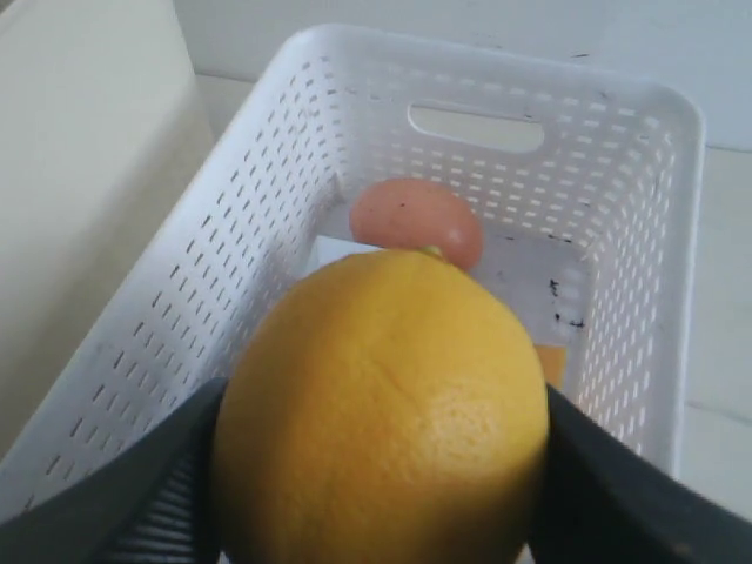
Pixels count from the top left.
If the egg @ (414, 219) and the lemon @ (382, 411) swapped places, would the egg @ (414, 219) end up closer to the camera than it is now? yes
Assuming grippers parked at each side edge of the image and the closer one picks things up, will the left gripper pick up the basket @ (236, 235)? yes
